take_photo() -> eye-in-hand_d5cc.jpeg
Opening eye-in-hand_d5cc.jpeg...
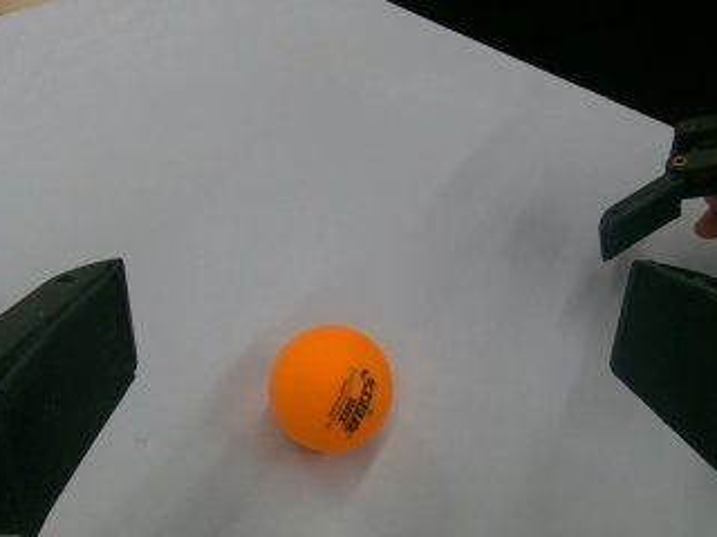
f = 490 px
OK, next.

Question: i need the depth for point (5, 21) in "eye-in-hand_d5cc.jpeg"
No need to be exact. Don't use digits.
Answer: Twenty-eight centimetres

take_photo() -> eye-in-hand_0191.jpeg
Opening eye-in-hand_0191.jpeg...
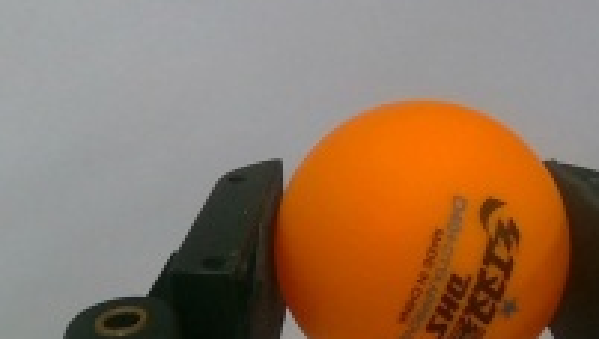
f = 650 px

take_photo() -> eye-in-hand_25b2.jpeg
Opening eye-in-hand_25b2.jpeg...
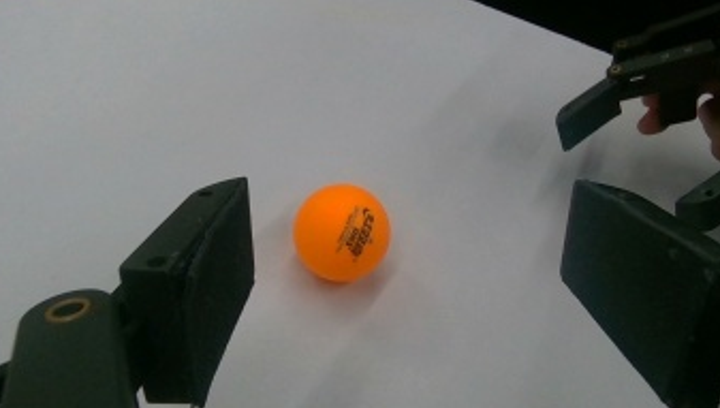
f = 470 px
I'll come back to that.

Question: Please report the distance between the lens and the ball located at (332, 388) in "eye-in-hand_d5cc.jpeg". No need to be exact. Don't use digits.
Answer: Fourteen centimetres

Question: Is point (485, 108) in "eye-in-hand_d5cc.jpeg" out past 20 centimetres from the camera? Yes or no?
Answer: Yes

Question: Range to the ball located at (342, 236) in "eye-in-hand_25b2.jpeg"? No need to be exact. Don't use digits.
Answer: Eighteen centimetres

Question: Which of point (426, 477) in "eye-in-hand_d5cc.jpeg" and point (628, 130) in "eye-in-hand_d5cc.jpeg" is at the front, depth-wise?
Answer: Point (426, 477) in "eye-in-hand_d5cc.jpeg"

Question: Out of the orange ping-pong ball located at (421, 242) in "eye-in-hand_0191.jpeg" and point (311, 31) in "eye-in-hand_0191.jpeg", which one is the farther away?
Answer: Point (311, 31) in "eye-in-hand_0191.jpeg"

